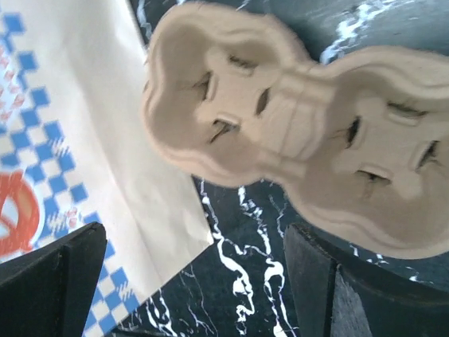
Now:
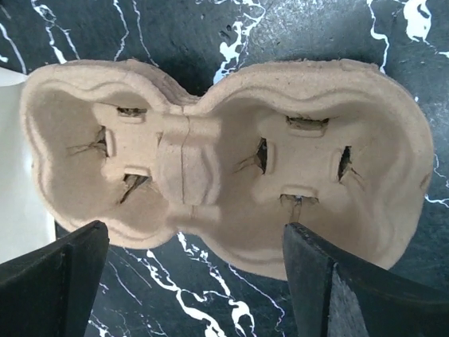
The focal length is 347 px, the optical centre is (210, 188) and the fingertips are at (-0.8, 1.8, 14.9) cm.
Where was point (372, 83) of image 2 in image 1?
out of view
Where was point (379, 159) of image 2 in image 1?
out of view
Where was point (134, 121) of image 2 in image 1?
[241, 73]
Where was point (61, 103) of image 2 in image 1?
[186, 39]
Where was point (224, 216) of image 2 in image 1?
[306, 175]
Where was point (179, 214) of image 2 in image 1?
[267, 163]
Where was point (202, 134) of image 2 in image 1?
[315, 96]
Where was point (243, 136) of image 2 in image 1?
[344, 109]
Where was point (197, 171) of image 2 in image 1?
[303, 127]
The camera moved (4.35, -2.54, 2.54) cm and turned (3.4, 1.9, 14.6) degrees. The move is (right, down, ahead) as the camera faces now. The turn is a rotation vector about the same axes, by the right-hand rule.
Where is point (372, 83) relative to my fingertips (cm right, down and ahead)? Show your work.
Match in image 1: out of view, so can't triangulate
Depth by eye ≈ 13.0 cm
Right of the camera = (x − centre x) × depth ÷ focal length = (372 − 210) × 13.0 ÷ 347 = 6.1 cm
Down from the camera = (y − centre y) × depth ÷ focal length = (83 − 188) × 13.0 ÷ 347 = -3.9 cm
From the fingertips = (right, down, depth) − fingertips = (6.1, -3.9, 13.0) − (-0.8, 1.8, 14.9) = (6.9, -5.7, -1.9) cm
Would closing now pinch that exact spot? no
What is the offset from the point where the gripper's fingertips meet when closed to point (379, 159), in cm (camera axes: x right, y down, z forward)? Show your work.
Match in image 1: out of view, so can't triangulate
Depth by eye ≈ 15.5 cm
Right of the camera = (x − centre x) × depth ÷ focal length = (379 − 210) × 15.5 ÷ 347 = 7.5 cm
Down from the camera = (y − centre y) × depth ÷ focal length = (159 − 188) × 15.5 ÷ 347 = -1.3 cm
From the fingertips = (right, down, depth) − fingertips = (7.5, -1.3, 15.5) − (-0.8, 1.8, 14.9) = (8.3, -3.1, 0.6) cm
Would closing now pinch that exact spot? no
